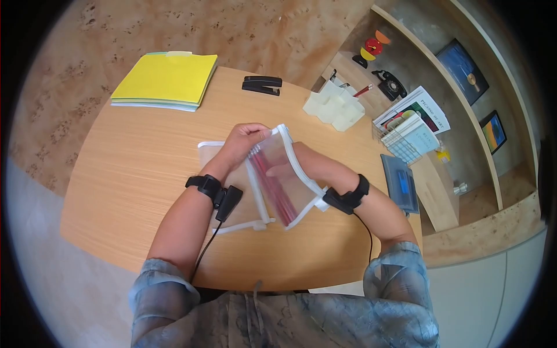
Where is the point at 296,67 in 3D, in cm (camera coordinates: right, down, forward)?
(12.5, -85.2, 114.1)

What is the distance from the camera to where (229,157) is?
32.1 centimetres

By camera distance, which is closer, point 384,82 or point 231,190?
point 231,190

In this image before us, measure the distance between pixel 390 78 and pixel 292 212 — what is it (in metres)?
1.121

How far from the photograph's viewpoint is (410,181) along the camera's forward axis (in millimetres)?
582

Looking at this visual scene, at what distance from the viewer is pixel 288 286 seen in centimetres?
34.0

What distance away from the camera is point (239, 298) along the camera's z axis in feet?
0.831

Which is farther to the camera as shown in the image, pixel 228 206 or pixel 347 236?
pixel 347 236

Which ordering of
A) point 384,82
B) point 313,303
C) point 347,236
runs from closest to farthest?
point 313,303, point 347,236, point 384,82

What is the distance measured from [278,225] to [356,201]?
16.4 centimetres

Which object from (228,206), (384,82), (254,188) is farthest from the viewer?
(384,82)

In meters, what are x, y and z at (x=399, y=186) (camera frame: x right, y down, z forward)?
(0.439, 0.023, 0.554)

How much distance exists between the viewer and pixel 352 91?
49.3 centimetres

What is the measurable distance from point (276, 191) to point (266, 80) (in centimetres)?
34.0

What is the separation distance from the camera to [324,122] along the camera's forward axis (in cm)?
54.4

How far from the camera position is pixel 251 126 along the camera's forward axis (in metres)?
0.347

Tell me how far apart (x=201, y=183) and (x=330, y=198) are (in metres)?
0.251

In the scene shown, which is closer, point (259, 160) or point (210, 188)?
point (210, 188)

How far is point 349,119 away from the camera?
536mm

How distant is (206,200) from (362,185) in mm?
278

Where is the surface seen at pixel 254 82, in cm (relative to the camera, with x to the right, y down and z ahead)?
(-7.6, -29.6, 47.5)

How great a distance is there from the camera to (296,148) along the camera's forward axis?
13.15 inches

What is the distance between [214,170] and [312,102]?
0.372 m
